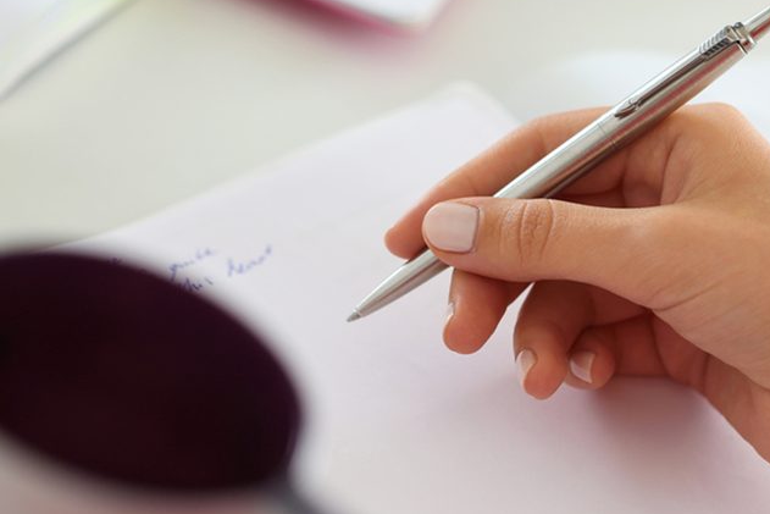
**Question:** I'm wondering how far the silver pen at (599, 137) is from the pen clip at (688, 66). Give it in m. Answer in a sentence.
**Answer:** Measured point to point, the pen clip at (688, 66) and the silver pen at (599, 137) are 0.028 m apart.

**Question:** What is the longest measurement of the pen clip at (688, 66)? Give it in m. Answer in a sentence.
**Answer:** The estimated length of the pen clip at (688, 66) is 0.037 m.

**Question:** I want to know how far the silver pen at (599, 137) is from the camera. Give it in m. Answer in a sentence.
**Answer:** The camera is separated from the silver pen at (599, 137) by 0.411 m.

